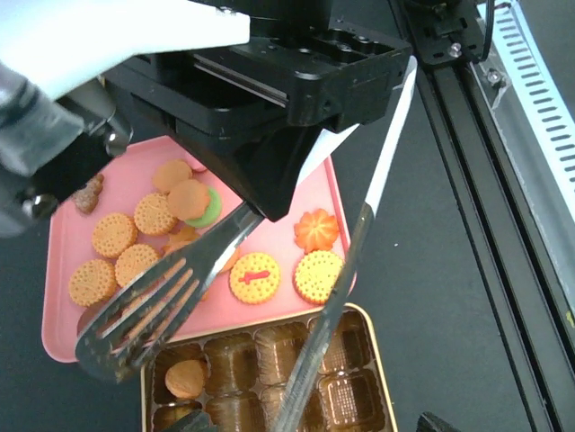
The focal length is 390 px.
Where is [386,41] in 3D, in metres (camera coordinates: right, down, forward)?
(0.033, -0.057, 0.126)

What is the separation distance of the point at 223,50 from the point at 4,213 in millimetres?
65

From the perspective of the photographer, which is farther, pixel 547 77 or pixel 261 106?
pixel 547 77

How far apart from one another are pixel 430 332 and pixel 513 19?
13.81 inches

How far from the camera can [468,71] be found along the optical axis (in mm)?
401

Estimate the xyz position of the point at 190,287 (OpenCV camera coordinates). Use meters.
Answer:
(-0.042, 0.031, 0.175)

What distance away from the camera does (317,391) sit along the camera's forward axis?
1.029 ft

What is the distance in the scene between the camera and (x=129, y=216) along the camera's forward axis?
416mm

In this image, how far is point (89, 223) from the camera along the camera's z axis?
1.409 ft

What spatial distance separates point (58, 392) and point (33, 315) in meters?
0.085

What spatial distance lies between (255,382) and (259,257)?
0.353 feet

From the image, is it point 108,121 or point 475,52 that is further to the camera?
point 475,52

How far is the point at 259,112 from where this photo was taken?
0.121 m

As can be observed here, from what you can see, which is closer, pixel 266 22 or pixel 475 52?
pixel 266 22

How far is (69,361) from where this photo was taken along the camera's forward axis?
0.366m

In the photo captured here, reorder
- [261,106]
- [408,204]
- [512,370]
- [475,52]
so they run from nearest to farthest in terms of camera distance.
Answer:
[261,106]
[512,370]
[408,204]
[475,52]

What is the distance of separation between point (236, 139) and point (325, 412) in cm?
25.9

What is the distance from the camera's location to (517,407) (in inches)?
11.27

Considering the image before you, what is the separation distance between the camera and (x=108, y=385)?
36.3cm

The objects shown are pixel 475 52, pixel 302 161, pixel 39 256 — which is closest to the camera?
pixel 302 161

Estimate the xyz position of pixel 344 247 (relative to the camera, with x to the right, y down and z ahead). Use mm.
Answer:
(53, 29, 355)

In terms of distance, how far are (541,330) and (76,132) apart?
348 millimetres

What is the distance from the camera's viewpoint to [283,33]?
121 mm
